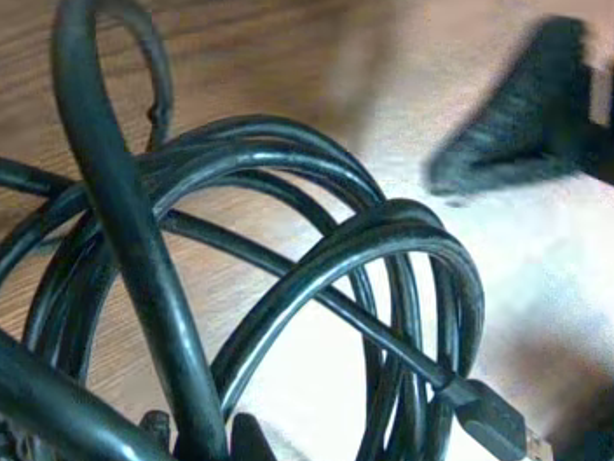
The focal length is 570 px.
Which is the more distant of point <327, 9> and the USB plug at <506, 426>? Looks like point <327, 9>.
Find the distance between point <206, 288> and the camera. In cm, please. That's 26.0 centimeters.
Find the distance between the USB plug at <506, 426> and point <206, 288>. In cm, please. It comes to 14.1 centimeters.
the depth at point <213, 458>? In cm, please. About 8.0 centimeters from the camera.
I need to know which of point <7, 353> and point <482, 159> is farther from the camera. Point <482, 159>, I'd say.
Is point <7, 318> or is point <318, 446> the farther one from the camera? I'd go with point <318, 446>.
